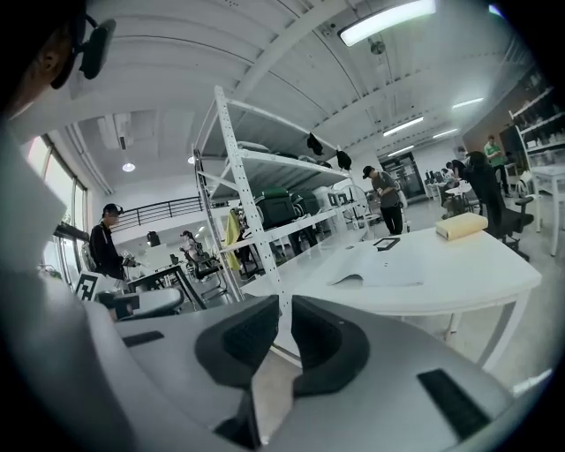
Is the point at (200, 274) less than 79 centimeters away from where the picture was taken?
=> No.
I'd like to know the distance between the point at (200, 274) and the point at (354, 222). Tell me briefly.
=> 248 centimeters
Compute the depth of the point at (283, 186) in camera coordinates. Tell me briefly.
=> Approximately 142 centimeters.
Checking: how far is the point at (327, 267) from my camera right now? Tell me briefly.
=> Estimated at 64 centimeters.
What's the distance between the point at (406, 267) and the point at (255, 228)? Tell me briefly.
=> approx 59 centimeters
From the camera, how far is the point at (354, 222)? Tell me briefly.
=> 169 centimeters from the camera.
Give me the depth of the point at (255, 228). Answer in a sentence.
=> It's about 55 centimeters away.
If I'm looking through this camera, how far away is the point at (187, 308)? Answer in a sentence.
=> That's 167 centimeters.
